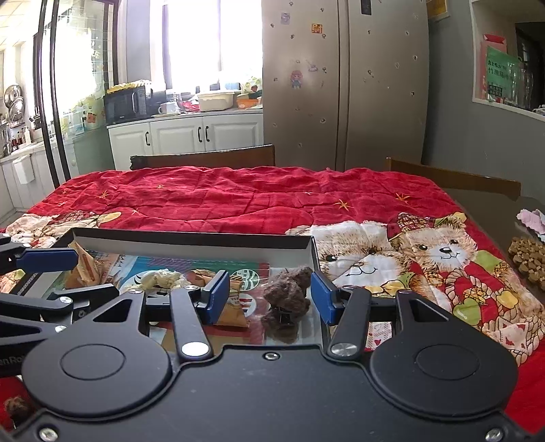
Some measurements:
**Question:** Who is nearer to the camera, pixel (455, 203) or pixel (362, 19)?
**Answer:** pixel (455, 203)

**Question:** Give me the range from the camera to pixel (353, 126). (Unit: centimetres) A rough figure will do. Just the number.
**Answer:** 124

**Question:** Is pixel (251, 282) more than 40 cm from where the picture was taken? True or false?
**Answer:** false

